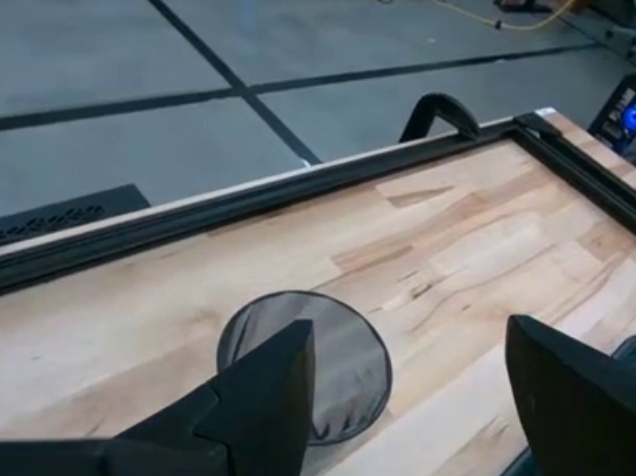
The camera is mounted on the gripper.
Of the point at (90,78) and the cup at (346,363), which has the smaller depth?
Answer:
cup at (346,363)
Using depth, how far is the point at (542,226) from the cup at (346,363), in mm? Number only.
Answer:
411
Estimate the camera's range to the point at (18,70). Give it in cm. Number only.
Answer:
206.6
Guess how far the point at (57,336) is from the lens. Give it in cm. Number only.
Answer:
36.4
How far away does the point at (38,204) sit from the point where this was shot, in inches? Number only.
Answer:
63.2
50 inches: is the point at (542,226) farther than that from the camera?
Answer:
no
